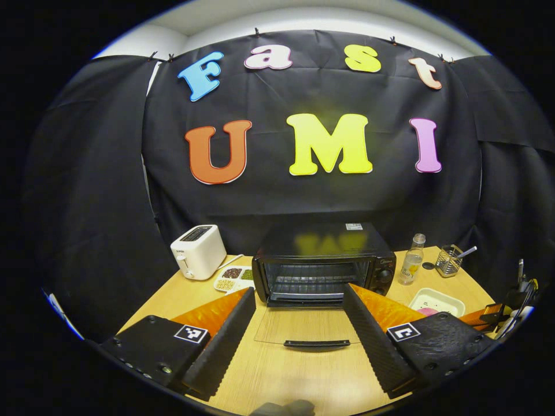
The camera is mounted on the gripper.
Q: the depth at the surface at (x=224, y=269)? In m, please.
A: The depth is 0.589 m.
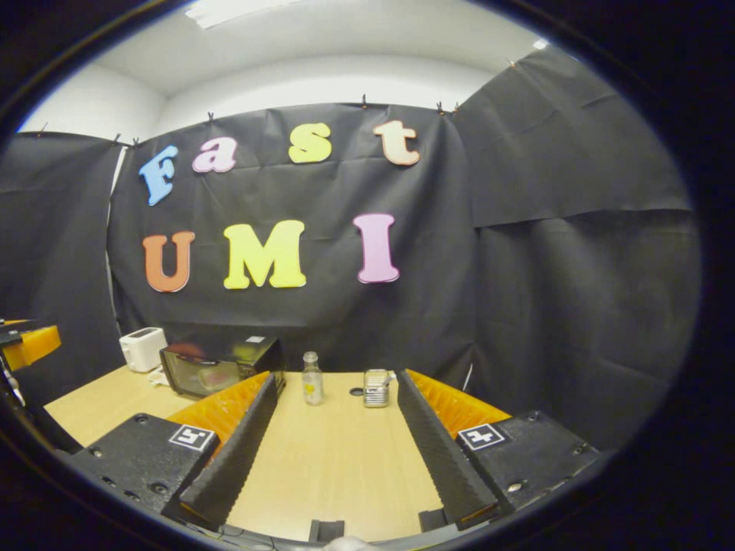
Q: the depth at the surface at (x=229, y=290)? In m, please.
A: The depth is 0.867 m.
